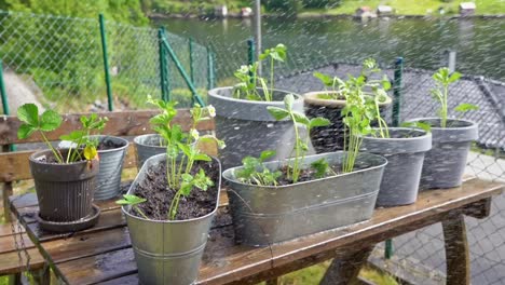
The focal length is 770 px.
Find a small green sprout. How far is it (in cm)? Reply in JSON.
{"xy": [298, 138], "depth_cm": 193.8}
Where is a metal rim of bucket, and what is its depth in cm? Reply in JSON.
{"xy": [231, 171], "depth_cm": 184.1}
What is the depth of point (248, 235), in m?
1.79
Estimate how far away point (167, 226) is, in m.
1.55
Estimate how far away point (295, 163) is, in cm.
190.9
